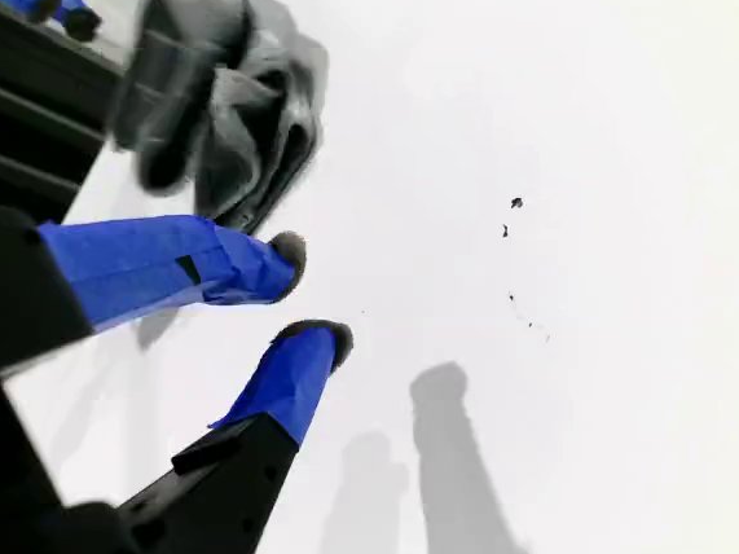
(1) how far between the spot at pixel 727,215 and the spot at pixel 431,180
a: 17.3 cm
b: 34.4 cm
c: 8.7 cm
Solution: c
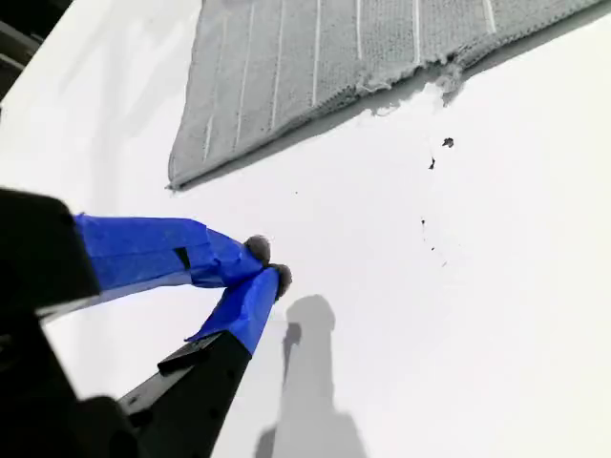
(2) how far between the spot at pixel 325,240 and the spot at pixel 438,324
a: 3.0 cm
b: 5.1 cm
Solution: b
